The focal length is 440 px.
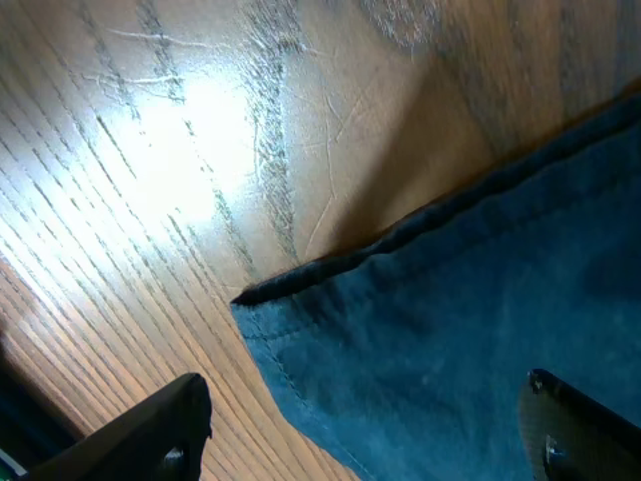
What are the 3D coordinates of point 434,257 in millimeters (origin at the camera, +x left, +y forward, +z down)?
(-30, 112, 4)

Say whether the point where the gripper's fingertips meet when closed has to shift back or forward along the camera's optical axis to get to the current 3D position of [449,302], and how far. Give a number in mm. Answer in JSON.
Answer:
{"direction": "forward", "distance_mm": 25}

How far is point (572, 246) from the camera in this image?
10.3 centimetres

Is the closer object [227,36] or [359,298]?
[227,36]

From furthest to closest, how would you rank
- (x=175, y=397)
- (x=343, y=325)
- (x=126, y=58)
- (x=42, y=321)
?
1. (x=42, y=321)
2. (x=343, y=325)
3. (x=126, y=58)
4. (x=175, y=397)

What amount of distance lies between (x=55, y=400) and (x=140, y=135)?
13.3cm

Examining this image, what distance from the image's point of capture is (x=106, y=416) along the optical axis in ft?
0.612

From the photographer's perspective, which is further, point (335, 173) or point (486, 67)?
point (335, 173)

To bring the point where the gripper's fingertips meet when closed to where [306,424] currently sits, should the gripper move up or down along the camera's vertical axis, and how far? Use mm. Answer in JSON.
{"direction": "down", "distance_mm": 33}

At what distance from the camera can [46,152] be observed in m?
0.125

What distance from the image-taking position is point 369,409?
144 millimetres

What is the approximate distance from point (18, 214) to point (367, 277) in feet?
0.350

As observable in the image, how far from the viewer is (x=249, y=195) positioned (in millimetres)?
118

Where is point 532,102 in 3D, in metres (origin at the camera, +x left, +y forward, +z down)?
(-0.046, 0.091, -0.030)

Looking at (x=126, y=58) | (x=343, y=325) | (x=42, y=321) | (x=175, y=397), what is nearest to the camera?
(x=175, y=397)

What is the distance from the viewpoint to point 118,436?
0.068 m

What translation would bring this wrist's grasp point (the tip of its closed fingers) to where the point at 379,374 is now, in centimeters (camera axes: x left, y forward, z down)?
(-1.0, 4.2, 0.9)

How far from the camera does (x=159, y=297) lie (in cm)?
14.5

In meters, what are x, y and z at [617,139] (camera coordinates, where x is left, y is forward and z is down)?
(-0.065, 0.088, -0.022)

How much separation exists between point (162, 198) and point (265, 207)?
29 mm

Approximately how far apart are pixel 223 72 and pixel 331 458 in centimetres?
14.6

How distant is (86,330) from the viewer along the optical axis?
0.527 ft

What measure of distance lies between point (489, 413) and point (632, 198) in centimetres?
8.2

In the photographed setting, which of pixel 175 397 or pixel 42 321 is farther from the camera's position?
pixel 42 321

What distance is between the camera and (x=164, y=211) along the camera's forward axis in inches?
4.99

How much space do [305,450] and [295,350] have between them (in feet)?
0.192

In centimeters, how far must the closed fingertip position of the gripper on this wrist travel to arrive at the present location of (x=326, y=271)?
3.9
